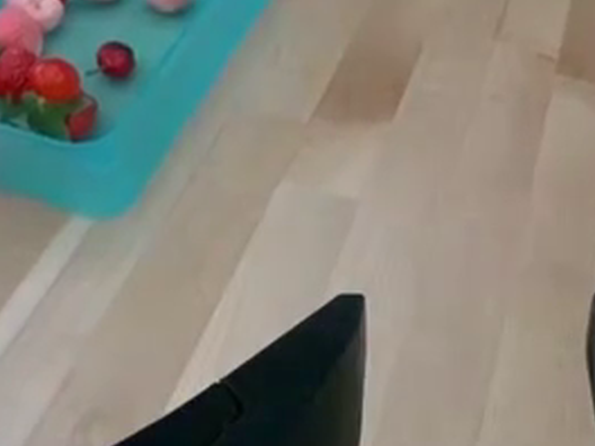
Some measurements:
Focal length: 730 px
**So how far is the surface at 129,359 from the tray at 172,82?
A) 29.5 cm
B) 14.8 cm**
B

**What is the Euclidean distance between the surface at 109,354 and the surface at 312,127?
A) 9.8 cm
B) 17.8 cm
C) 5.4 cm**
B

**Compute the depth of the surface at 109,354 in camera coordinates.
A) 94.9 cm
B) 154.6 cm
C) 35.8 cm
D) 58.3 cm**
C

**Identify whichever of the surface at 104,52 and the surface at 129,359 lies farther from the camera.
A) the surface at 104,52
B) the surface at 129,359**
A

**how far away is the tray at 172,82 from the camera in this shot
A) 40.5 cm
B) 27.1 cm**
A

**Distance of the surface at 496,127 from the lens?
A) 20.6 cm
B) 14.0 cm
C) 44.9 cm
D) 30.4 cm**
C

